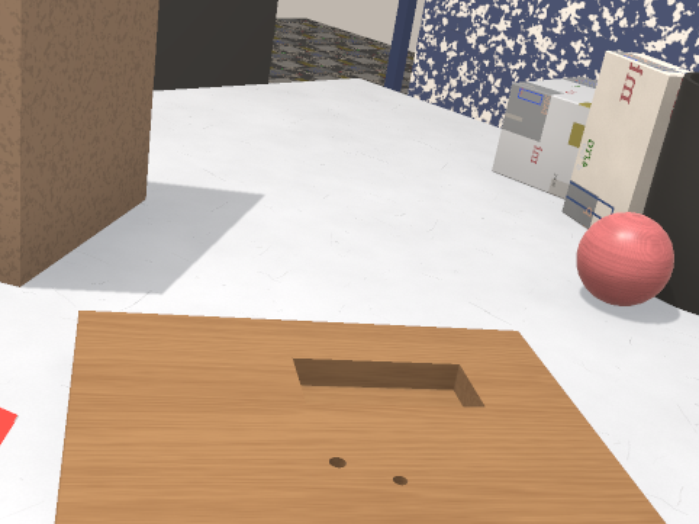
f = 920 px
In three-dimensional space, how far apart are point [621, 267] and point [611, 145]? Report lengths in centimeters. 12.3
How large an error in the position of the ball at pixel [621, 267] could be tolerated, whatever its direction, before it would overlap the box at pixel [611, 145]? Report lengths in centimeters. 5.6
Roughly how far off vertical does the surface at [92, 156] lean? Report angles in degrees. 0
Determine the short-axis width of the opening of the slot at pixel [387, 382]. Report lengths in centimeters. 2.7
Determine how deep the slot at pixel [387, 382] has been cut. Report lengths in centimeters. 1.0
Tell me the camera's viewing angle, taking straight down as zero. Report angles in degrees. 68
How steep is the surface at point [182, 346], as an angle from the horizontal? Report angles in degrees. 0
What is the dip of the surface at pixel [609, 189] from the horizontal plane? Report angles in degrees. 90
